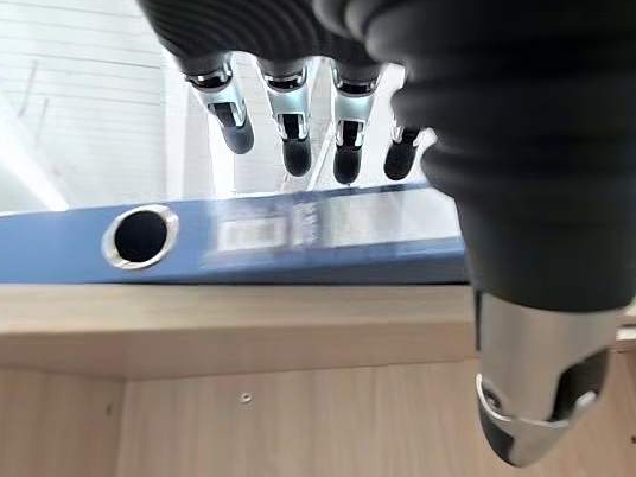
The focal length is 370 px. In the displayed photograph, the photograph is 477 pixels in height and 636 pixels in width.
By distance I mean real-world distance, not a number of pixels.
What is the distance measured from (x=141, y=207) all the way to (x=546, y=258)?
15.8 cm

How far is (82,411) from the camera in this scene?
0.32 metres

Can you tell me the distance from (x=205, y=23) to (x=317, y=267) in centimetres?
9.5

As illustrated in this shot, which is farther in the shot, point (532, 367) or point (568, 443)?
point (568, 443)

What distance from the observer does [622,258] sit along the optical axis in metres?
0.06

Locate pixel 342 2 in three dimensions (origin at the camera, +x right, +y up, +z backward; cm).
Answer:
(0.4, 3.8, -6.4)

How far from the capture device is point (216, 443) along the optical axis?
423mm

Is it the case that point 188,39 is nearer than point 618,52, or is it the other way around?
point 618,52

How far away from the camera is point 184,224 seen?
165 mm

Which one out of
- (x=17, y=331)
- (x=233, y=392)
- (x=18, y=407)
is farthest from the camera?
(x=233, y=392)

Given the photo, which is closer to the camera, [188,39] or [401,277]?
[188,39]

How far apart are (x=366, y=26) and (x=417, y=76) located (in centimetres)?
1.2

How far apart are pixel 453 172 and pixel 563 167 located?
0.02 metres

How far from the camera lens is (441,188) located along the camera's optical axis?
0.07 meters

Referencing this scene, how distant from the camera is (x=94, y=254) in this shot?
163mm

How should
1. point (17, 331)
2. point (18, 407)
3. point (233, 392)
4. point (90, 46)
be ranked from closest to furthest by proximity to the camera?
point (17, 331) → point (18, 407) → point (233, 392) → point (90, 46)

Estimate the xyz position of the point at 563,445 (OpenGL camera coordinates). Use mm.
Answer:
(316, -268, -463)

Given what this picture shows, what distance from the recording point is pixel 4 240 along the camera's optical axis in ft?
0.54

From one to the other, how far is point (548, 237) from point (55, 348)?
20.2 cm

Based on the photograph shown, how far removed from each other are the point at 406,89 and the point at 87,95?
2247mm

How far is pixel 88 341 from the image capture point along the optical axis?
0.538 feet

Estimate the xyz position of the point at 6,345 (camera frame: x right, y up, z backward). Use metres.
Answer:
(-0.135, -0.047, -0.160)

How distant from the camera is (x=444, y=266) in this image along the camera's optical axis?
0.16 m
